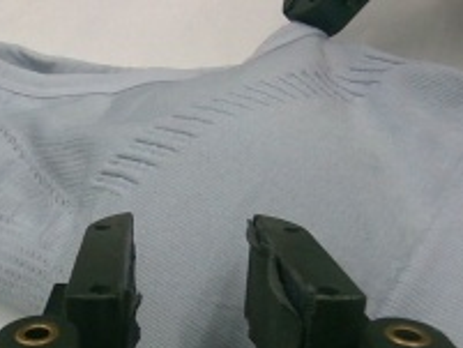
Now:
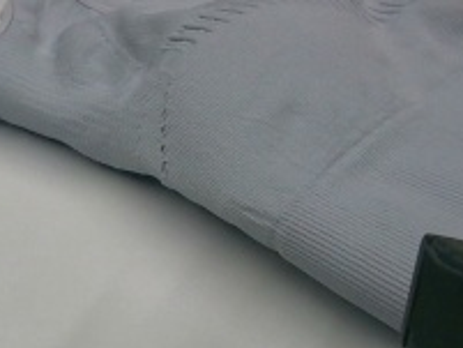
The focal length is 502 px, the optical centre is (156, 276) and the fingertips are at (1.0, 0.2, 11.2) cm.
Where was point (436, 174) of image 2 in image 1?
out of view
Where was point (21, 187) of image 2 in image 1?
out of view
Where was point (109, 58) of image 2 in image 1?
[28, 182]
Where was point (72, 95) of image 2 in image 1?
out of view
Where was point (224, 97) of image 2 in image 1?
[188, 270]
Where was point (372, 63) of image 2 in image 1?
[364, 173]
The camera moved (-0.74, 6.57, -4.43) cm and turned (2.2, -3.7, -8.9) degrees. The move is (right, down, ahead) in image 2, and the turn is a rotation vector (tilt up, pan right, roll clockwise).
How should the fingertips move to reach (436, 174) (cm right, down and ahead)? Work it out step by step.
In image 1: out of view, so can't triangulate
Estimated depth ≈ 15.7 cm
Right of the camera = (x - centre x) × depth / focal length = (436 - 156) × 15.7 / 502 = 8.8 cm
Down from the camera = (y - centre y) × depth / focal length = (174 - 276) × 15.7 / 502 = -3.2 cm
Offset = (right, down, depth) - fingertips = (8.8, -3.2, 15.7) - (1.0, 0.2, 11.2) = (7.8, -3.4, 4.5) cm
Would closing now pinch that exact spot? no
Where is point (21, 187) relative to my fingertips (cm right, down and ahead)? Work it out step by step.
In image 1: out of view, so can't triangulate
Estimated depth ≈ 23.7 cm
Right of the camera = (x - centre x) × depth / focal length = (21 - 156) × 23.7 / 502 = -6.4 cm
Down from the camera = (y - centre y) × depth / focal length = (187 - 276) × 23.7 / 502 = -4.2 cm
Offset = (right, down, depth) - fingertips = (-6.4, -4.2, 23.7) - (1.0, 0.2, 11.2) = (-7.4, -4.4, 12.5) cm
Would closing now pinch that exact spot? no
